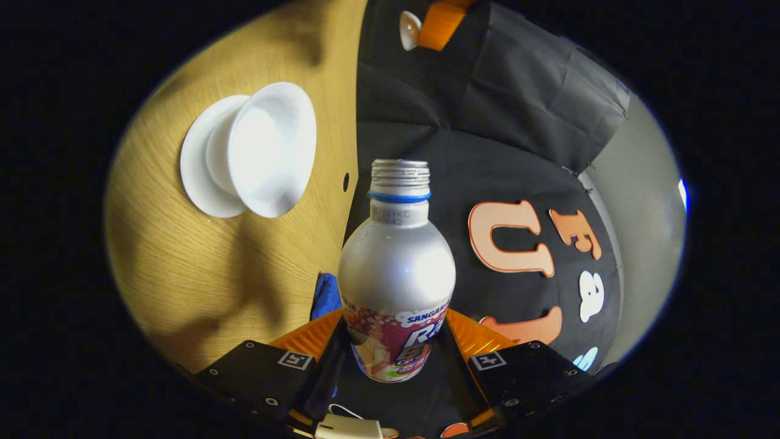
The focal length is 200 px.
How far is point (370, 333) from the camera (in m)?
0.082
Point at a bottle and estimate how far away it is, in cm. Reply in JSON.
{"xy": [396, 269], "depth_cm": 7.5}
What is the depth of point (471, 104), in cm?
61.3
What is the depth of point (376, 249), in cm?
7.9
